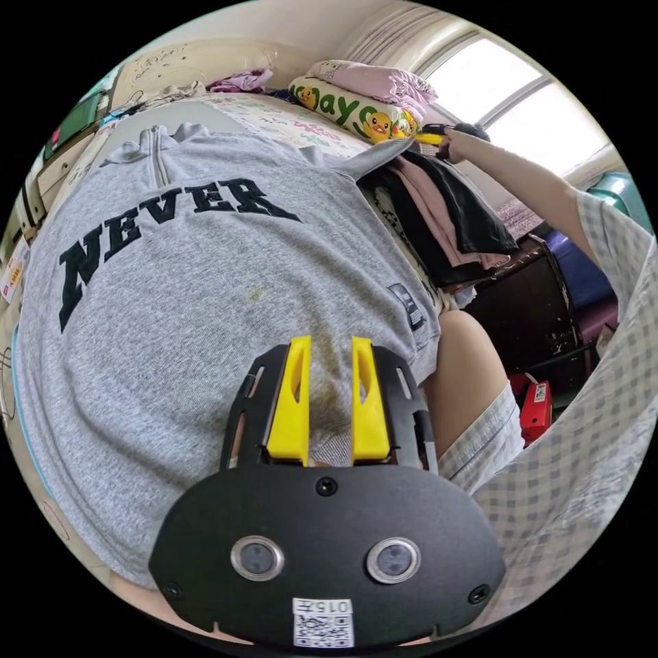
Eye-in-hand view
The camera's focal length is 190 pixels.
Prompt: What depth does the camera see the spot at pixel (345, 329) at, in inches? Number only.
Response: 8.4

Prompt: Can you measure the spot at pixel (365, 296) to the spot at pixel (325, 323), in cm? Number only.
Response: 7.5

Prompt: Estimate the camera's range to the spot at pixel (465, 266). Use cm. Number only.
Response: 37.7

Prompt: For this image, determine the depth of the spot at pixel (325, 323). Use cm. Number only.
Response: 20.5

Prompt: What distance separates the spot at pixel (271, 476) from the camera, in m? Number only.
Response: 0.048

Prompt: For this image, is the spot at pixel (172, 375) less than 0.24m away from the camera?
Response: yes

